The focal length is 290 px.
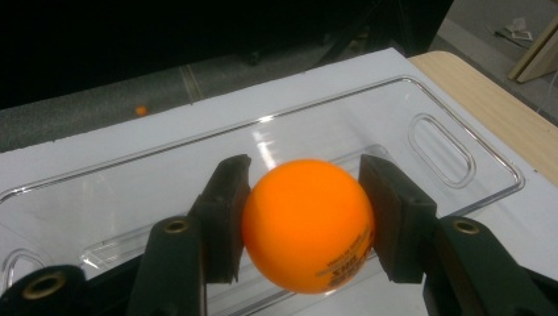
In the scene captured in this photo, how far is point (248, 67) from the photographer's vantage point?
137.4 cm

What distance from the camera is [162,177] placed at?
0.23 meters

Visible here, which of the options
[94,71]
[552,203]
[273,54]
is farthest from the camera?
[273,54]

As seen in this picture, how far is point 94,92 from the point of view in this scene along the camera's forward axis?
1238 millimetres

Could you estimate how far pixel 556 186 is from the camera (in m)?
0.23

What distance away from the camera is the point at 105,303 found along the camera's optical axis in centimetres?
6.1

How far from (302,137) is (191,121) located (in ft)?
0.35

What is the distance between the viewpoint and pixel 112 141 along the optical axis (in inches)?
10.06

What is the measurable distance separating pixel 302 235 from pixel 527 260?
0.21 m

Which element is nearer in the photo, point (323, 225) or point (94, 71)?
point (323, 225)

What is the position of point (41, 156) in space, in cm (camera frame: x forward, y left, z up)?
(24.3, 20.3, 0.2)

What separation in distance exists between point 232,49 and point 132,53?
15.67 inches

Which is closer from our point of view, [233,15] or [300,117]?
[300,117]

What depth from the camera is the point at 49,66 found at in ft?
3.27

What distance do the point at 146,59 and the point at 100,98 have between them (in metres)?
0.30

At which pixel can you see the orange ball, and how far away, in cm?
(305,224), 7.6 cm

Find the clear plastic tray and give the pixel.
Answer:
(453,154)

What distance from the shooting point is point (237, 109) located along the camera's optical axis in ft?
0.93

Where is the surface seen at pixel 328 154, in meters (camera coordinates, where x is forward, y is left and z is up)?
(0.247, -0.043, 0.003)
